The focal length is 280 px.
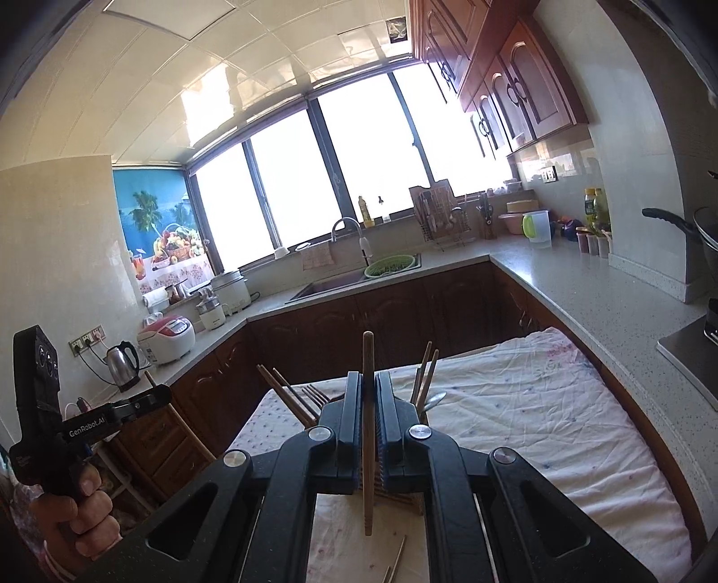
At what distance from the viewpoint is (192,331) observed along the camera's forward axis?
1241mm

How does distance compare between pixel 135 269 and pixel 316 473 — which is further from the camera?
pixel 135 269

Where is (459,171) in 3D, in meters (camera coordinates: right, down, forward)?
(0.672, -0.965, 1.712)

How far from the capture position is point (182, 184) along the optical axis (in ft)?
6.344

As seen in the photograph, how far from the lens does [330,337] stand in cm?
150.9

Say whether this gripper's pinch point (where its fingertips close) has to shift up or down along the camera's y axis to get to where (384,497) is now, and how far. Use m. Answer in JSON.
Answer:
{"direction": "down", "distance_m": 0.210}

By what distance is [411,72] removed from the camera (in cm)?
149.6

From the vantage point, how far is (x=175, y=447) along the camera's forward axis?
2.832ft

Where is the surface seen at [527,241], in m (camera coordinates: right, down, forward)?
(0.831, -0.341, 1.212)

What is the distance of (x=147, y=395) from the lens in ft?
0.554

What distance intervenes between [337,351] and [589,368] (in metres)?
1.290

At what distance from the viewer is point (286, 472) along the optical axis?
0.199ft

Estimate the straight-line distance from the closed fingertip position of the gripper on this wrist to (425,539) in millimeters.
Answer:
278

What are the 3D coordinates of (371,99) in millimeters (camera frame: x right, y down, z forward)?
(51, -1562, 1638)

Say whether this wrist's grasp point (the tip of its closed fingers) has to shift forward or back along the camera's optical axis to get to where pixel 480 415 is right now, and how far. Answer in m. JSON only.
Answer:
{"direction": "forward", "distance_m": 0.285}

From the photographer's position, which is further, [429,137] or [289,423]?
[429,137]

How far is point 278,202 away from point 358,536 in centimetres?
222.9

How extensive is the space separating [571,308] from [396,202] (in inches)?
62.45

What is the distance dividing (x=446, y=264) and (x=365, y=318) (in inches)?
19.44

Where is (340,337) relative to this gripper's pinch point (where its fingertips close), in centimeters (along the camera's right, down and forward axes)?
(-13.4, 12.5, 137.1)

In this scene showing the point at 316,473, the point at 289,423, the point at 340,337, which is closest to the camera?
the point at 316,473

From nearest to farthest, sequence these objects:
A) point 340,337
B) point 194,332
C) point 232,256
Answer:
point 340,337 < point 194,332 < point 232,256

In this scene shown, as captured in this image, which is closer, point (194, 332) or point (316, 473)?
point (316, 473)

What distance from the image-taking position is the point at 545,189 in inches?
51.58

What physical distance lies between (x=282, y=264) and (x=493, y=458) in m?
2.108

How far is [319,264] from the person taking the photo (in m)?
1.926

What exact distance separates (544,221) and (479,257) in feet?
1.188
